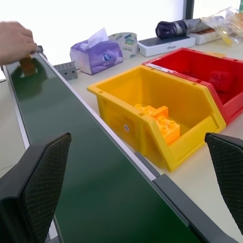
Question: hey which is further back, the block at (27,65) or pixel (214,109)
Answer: the block at (27,65)

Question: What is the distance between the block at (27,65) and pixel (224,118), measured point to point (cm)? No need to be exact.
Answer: about 41 centimeters

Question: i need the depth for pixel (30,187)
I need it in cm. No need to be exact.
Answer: about 6 centimeters

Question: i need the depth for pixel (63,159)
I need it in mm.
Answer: about 95 millimeters

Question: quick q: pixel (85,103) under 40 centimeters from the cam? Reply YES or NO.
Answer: YES

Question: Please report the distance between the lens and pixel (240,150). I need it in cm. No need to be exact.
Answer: about 8 centimeters

